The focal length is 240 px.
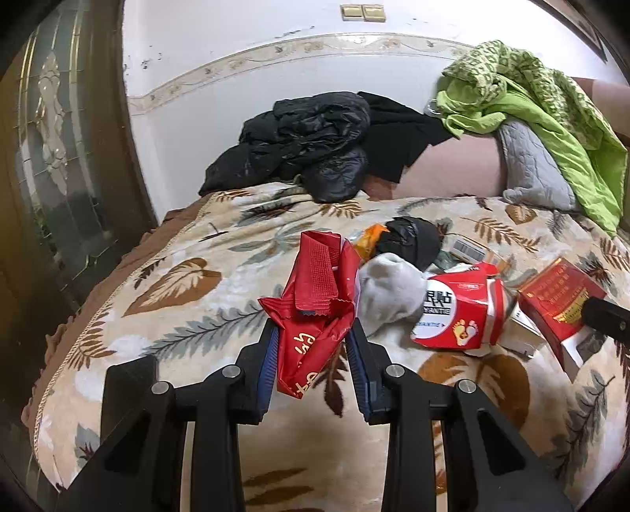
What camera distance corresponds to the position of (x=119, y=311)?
0.278 m

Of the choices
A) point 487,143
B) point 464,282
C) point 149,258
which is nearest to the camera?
point 464,282

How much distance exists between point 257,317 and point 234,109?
2.835ft

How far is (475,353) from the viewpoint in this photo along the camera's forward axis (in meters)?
0.176

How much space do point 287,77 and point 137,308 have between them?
0.876 metres

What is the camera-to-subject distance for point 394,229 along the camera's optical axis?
221 millimetres

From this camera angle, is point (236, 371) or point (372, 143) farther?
point (372, 143)

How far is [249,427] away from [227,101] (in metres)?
1.003

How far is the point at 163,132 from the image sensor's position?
0.799m

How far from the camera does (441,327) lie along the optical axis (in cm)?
18.5

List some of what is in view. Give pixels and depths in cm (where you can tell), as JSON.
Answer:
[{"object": "leaf-patterned bedspread", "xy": [165, 299], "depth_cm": 29.3}, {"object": "red-and-white foot-patch packet", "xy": [461, 315], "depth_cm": 17.8}, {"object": "green blanket", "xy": [532, 102]}, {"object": "glass-panelled wooden door", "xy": [51, 158]}, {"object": "grey-white wad", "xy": [388, 292], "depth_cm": 17.3}, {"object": "crumpled red foil wrapper", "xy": [315, 311], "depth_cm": 11.2}]

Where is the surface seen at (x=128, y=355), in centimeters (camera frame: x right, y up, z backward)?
(-21.9, -10.9, -20.8)

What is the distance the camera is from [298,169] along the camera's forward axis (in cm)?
58.3

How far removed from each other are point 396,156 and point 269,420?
64.0 centimetres

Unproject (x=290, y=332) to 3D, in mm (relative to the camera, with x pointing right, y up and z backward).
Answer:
(-11, -32, -108)

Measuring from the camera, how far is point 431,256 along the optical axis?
231 mm

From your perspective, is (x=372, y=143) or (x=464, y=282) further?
(x=372, y=143)

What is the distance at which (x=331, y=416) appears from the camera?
15.2cm
